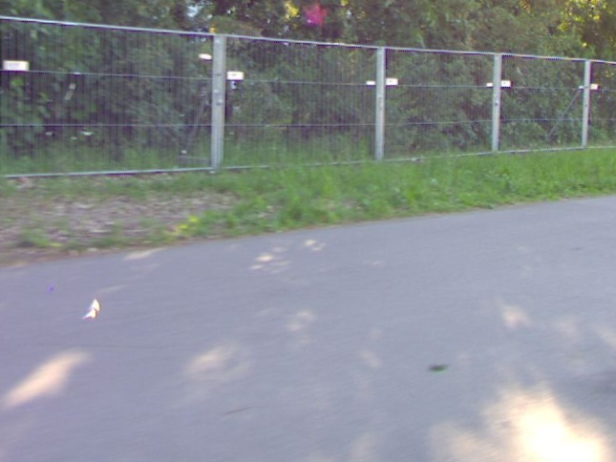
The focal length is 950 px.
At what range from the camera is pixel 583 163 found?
16.2 m

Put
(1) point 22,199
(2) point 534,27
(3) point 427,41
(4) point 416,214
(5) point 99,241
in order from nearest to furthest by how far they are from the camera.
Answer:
(5) point 99,241 → (1) point 22,199 → (4) point 416,214 → (3) point 427,41 → (2) point 534,27

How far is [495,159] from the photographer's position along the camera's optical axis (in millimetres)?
15925

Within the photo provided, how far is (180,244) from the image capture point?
7984 mm

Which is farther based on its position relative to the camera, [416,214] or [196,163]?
[196,163]

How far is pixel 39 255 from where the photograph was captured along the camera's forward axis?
23.7ft

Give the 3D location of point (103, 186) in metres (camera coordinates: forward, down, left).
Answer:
(10.42, -0.46, 2.28)

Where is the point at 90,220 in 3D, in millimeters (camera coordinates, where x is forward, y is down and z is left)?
(8458, -83, 1972)

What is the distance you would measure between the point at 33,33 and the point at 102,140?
2.35 metres

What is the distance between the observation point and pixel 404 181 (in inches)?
499

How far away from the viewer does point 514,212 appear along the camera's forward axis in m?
11.1

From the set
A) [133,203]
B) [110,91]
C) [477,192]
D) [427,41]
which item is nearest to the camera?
[133,203]

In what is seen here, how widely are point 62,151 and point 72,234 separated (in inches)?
195

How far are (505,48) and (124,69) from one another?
31.2ft

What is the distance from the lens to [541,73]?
836 inches

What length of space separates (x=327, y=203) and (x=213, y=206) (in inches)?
60.9

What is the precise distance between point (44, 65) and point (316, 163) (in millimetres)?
4293

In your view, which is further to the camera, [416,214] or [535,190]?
[535,190]

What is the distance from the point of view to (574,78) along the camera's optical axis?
24.6 meters

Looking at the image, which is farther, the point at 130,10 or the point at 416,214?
the point at 130,10

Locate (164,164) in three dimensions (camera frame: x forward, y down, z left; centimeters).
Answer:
(1223, -82, 187)

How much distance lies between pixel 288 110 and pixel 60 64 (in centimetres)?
417

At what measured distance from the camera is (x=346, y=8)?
661 inches
